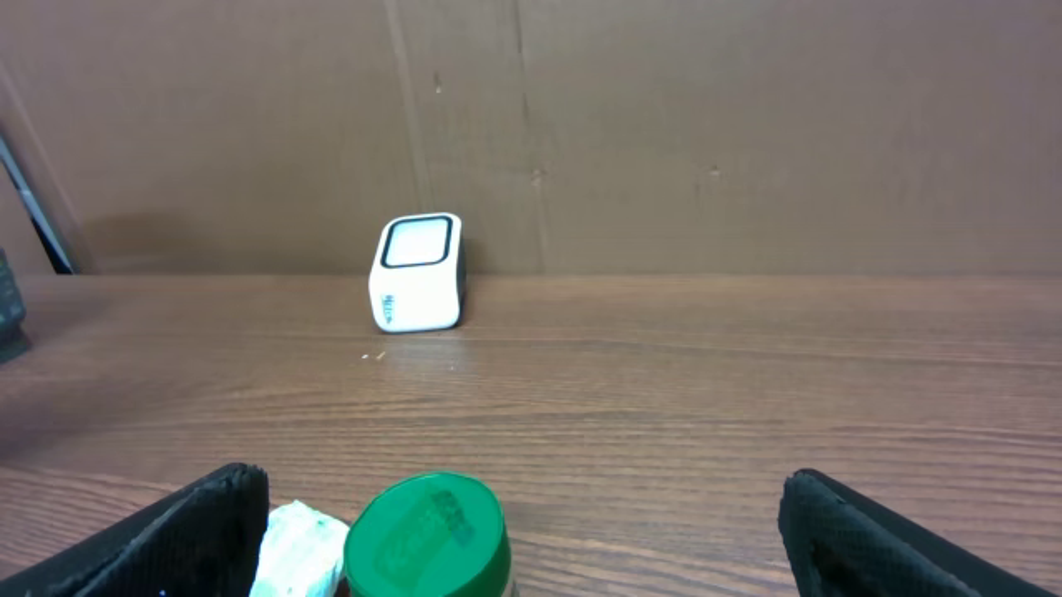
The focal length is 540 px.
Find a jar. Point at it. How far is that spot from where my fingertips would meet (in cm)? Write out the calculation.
Where the fingertips would meet: pixel (525, 494), depth ≈ 9.5 cm
Jar: pixel (425, 549), depth ≈ 21.1 cm
Ahead = object depth - fingertip depth = 21.1 - 9.5 = 11.6 cm
Right of the fingertips ≈ -3.9 cm
Down from the fingertips ≈ 6.5 cm
Straight-line distance = √(ahead² + right² + down²) = √(11.6² + (-3.9)² + 6.5²) = 13.9 cm
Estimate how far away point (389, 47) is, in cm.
59.0
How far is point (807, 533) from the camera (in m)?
0.086
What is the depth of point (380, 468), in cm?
37.5
